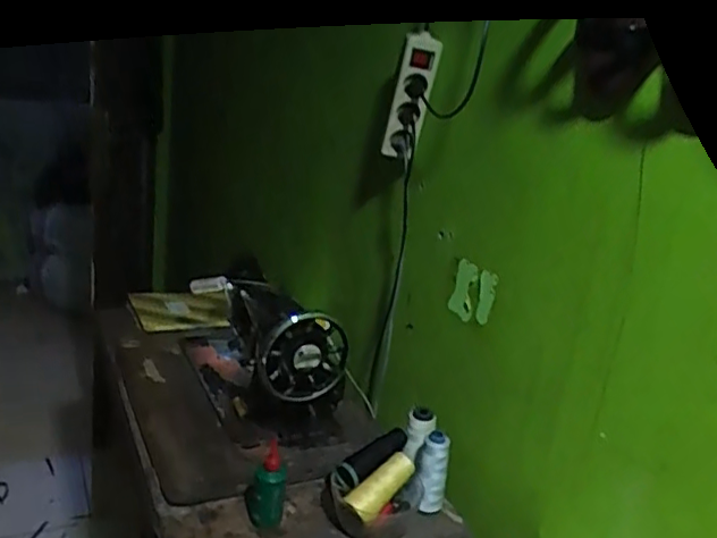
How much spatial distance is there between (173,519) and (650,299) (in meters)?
0.630

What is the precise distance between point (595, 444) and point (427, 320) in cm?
38.2

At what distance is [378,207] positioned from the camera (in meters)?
1.076

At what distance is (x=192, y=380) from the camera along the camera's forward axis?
109.7 centimetres

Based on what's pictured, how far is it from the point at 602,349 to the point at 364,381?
1.806 feet

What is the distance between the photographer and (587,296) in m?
0.748

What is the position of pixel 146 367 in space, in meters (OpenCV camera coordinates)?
(-0.354, 0.164, 1.101)

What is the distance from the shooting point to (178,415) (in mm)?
1032

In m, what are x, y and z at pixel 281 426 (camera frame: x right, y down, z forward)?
(-0.117, 0.240, 1.008)

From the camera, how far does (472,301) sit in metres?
0.925

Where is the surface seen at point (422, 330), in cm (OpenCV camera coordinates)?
(10.6, 10.2, 108.5)

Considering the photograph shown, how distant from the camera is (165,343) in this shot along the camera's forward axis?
1264 millimetres

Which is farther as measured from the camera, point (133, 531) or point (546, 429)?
point (133, 531)

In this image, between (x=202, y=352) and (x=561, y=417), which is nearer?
(x=561, y=417)

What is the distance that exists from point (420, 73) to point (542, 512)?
1.929 feet

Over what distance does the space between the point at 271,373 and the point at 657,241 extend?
1.758ft

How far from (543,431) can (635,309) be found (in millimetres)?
224

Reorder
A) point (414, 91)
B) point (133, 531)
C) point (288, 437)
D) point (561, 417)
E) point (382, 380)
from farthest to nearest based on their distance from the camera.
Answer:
1. point (133, 531)
2. point (382, 380)
3. point (288, 437)
4. point (414, 91)
5. point (561, 417)

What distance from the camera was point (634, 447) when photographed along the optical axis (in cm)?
69.2

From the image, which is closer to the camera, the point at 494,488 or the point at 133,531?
the point at 494,488

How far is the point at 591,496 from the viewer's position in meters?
0.745

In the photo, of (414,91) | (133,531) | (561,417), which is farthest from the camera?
(133,531)

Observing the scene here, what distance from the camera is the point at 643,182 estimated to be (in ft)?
2.115
